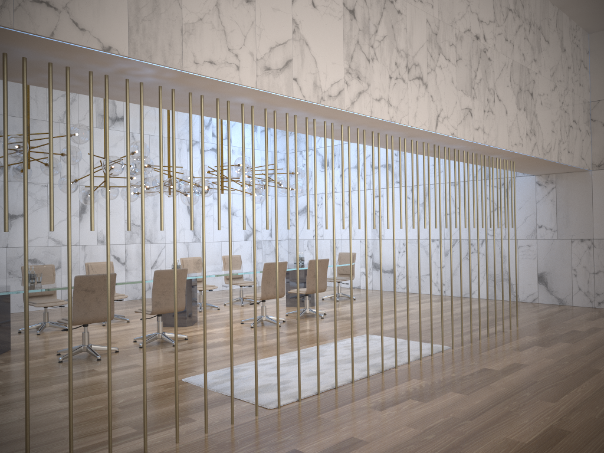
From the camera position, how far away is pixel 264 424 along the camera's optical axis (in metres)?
3.94

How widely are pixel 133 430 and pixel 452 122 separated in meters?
4.45

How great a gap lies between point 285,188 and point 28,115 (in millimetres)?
4143

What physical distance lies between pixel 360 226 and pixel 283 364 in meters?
1.75

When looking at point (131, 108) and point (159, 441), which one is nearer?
point (159, 441)

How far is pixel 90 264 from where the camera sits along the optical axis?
29.0ft

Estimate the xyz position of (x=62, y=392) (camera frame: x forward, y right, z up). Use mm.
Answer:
(4821, -2210, -1530)

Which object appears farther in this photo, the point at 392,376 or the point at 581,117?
the point at 581,117

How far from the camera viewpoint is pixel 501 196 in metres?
7.39

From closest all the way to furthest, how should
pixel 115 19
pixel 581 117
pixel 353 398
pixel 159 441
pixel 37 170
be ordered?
pixel 115 19, pixel 159 441, pixel 353 398, pixel 581 117, pixel 37 170

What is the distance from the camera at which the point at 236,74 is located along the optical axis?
12.1 feet

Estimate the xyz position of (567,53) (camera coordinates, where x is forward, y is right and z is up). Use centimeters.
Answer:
(869, 441, 288)

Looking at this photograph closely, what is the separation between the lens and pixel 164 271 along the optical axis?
6718 millimetres

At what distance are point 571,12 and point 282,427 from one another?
27.2 ft

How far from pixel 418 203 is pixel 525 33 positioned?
3488 mm

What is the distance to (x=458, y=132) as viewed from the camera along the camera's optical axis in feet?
19.6

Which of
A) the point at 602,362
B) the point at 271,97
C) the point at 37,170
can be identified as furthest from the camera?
the point at 37,170

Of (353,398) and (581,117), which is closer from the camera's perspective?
(353,398)

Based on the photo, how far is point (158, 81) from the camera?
3.61 meters

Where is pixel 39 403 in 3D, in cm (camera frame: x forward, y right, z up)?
(451, -226, -153)

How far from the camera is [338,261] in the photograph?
10.9 metres

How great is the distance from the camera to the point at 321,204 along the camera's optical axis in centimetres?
1420

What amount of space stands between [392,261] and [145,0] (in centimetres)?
1013
